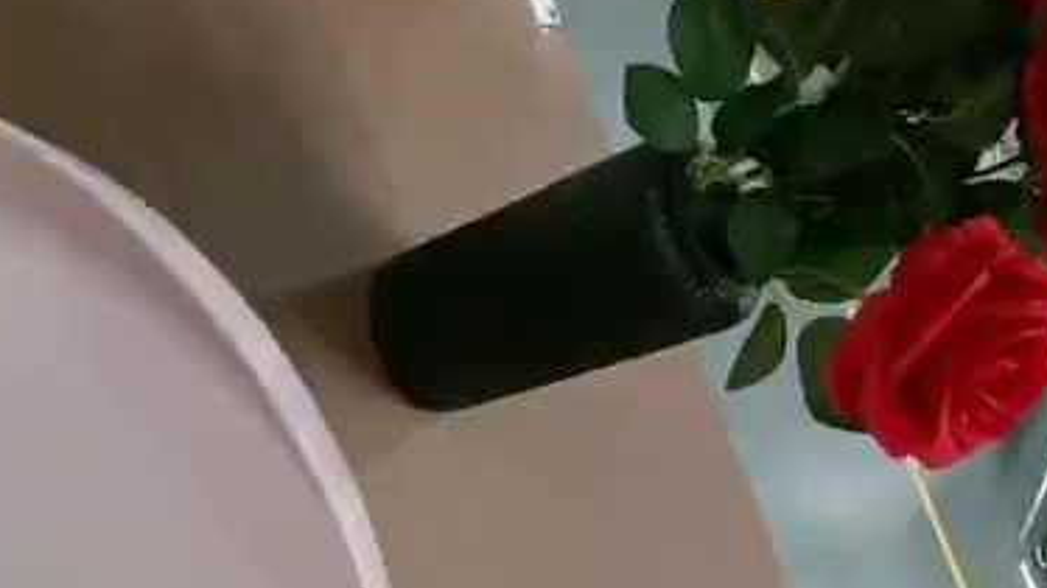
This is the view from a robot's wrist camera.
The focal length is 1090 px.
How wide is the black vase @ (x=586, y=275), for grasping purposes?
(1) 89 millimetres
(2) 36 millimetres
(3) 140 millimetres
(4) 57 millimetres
1

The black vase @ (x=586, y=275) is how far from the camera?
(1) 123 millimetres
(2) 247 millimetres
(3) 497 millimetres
3

